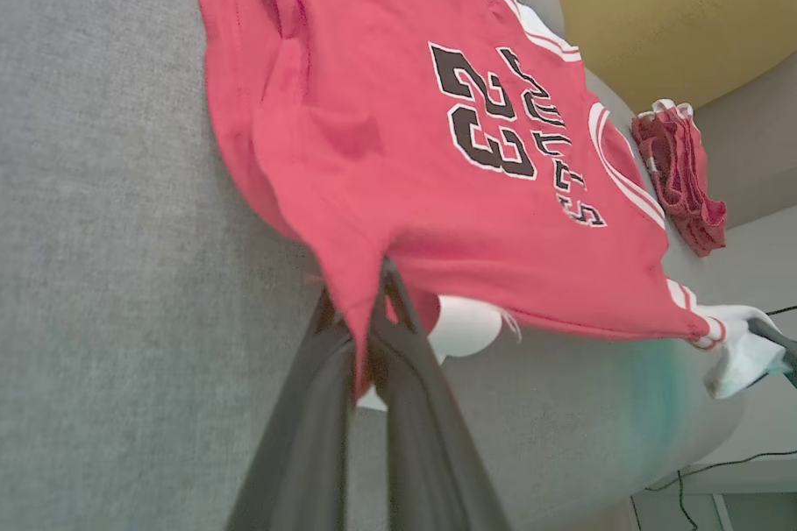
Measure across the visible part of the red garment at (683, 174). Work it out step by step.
Real span ≈ 18.8 cm
Opposite edges: (655, 103), (714, 249)
Span in pixels = √((714 - 655)² + (249 - 103)²) = 157 px
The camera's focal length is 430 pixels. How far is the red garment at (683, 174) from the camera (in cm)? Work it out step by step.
Depth = focal length · real span / span in pixels = 430 · 18.8 / 157 = 51.5 cm
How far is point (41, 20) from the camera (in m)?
0.14
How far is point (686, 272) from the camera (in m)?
0.47
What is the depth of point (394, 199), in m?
0.19
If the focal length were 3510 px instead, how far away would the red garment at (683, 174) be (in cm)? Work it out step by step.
Depth = focal length · real span / span in pixels = 3510 · 18.8 / 157 = 420.3 cm
